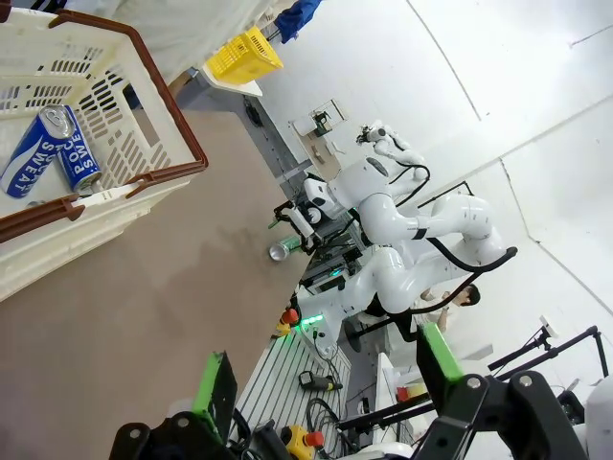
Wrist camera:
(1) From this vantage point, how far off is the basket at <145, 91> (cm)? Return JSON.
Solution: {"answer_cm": 41.2}
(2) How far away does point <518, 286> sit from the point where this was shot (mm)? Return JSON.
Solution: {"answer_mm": 3391}
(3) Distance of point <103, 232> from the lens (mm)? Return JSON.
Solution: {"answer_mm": 381}
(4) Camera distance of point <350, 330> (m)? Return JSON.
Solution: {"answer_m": 3.495}
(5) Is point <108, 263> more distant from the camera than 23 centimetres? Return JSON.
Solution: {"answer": true}
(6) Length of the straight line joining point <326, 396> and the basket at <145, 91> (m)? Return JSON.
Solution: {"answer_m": 1.030}
